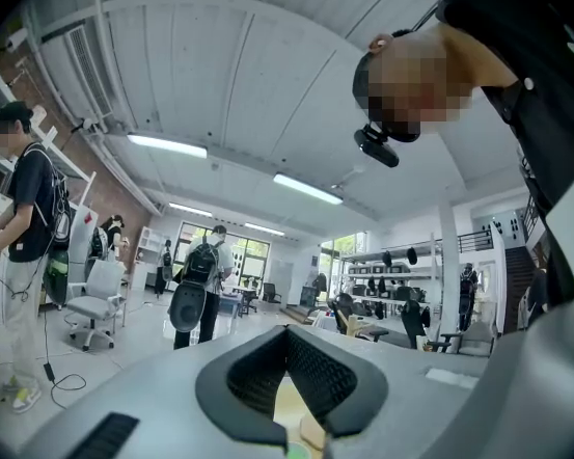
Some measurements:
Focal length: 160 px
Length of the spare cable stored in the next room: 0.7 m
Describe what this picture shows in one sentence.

A wide-angle view from a gripper at a table shows a bright white workshop-like room with several people wearing backpacks, office chairs, shelves and large windows, while a person with a head-mounted device leans in from the right.

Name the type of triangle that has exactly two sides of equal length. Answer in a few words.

An isosceles triangle

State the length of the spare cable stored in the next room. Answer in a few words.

0.7 m

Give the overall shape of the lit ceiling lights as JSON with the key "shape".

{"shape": "long rectangle"}

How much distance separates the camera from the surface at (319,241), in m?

5.43 meters, roughly.

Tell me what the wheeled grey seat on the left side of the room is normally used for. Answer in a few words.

Sitting on

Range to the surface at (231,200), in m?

The depth is 4.03 meters.

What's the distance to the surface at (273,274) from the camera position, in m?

It's roughly 5.58 meters from the lens.

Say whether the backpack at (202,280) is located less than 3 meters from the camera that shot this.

Yep

